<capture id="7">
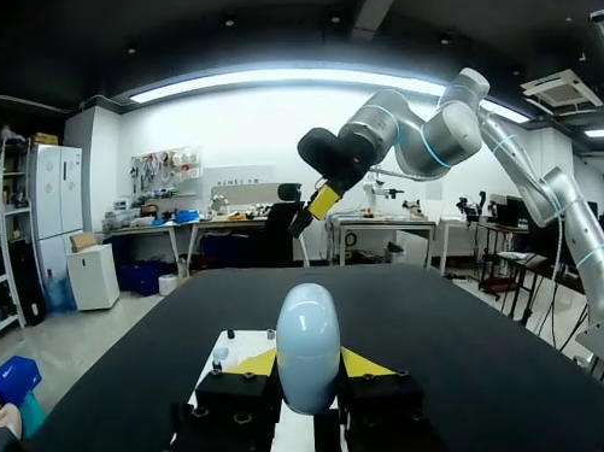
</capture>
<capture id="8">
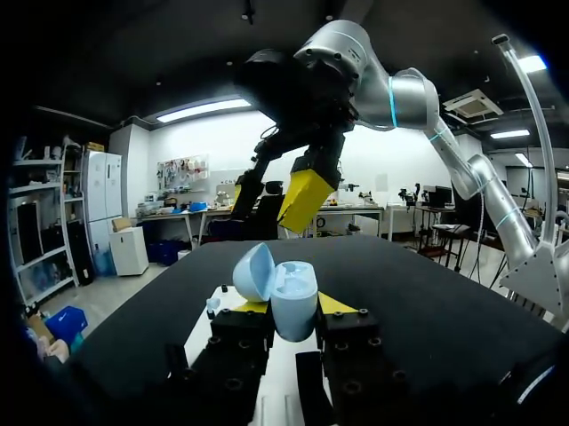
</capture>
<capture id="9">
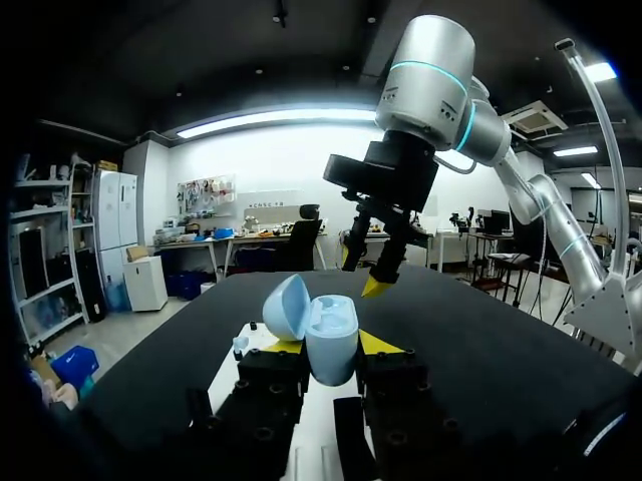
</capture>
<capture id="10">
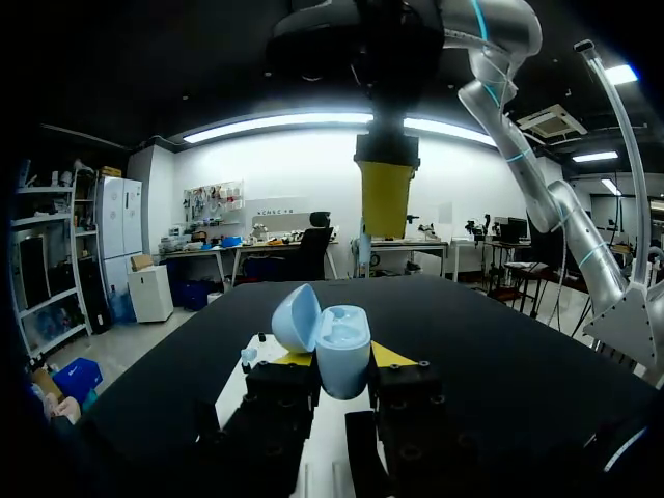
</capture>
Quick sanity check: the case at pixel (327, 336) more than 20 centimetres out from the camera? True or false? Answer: False.
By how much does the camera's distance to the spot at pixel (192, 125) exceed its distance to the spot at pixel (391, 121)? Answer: 216 centimetres.
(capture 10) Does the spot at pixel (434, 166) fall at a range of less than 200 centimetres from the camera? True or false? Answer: False.
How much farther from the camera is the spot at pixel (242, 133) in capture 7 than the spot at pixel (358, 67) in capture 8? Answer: 289 centimetres.
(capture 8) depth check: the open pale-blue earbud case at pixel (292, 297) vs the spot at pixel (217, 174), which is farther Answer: The spot at pixel (217, 174).
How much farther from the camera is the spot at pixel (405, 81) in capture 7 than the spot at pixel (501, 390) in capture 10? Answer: 241 centimetres.
